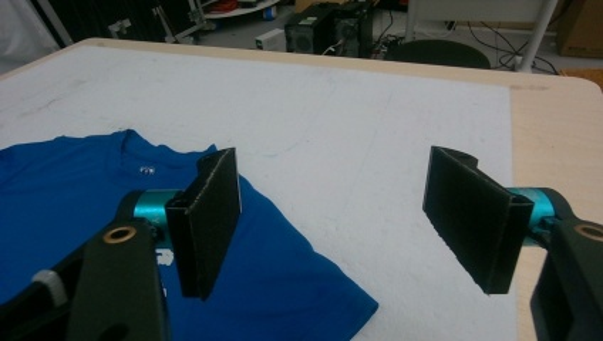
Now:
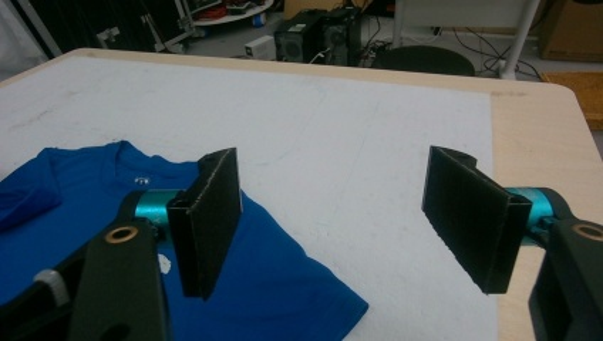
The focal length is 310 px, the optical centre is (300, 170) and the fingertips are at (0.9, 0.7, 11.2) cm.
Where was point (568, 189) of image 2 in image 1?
[591, 188]
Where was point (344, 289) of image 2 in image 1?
[353, 286]
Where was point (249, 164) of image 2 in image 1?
[256, 155]
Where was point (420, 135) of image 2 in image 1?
[434, 129]
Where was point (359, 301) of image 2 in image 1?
[368, 300]
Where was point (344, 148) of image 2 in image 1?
[355, 141]
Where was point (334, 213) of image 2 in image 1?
[344, 208]
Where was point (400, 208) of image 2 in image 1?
[412, 203]
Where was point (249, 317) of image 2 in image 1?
[252, 314]
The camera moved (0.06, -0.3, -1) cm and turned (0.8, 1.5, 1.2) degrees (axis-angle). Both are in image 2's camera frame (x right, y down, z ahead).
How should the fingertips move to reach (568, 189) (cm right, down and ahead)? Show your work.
Same point in image 1: (591, 188)
Lens distortion: small
Corrected for the turn = (591, 188) rotated by (-0.8, -1.5, -1.2) degrees = (577, 186)
Disparity in x = 577 - 568 = 9 px, too small to triangulate
Depth: about 26.1 cm
Right of the camera: about 22.7 cm
Down from the camera: about 1.7 cm
From the fingertips = (right, down, depth) - fingertips = (22.7, 1.7, 26.1) - (0.9, 0.7, 11.2) = (21.8, 1.0, 14.9) cm
Between the fingers? no
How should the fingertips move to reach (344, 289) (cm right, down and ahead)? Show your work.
Same point in image 1: (353, 286)
Lens distortion: small
Corrected for the turn = (353, 286) rotated by (-0.8, -1.5, -1.2) degrees = (347, 289)
Disparity in x = 347 - 344 = 3 px, too small to triangulate
Depth: about 20.5 cm
Right of the camera = (x - centre x) * depth / focal length = (344 - 300) * 20.5 / 310 = 2.9 cm
Down from the camera = (y - centre y) * depth / focal length = (289 - 170) * 20.5 / 310 = 7.9 cm
From the fingertips = (right, down, depth) - fingertips = (2.9, 7.9, 20.5) - (0.9, 0.7, 11.2) = (2.0, 7.2, 9.3) cm
Between the fingers? no
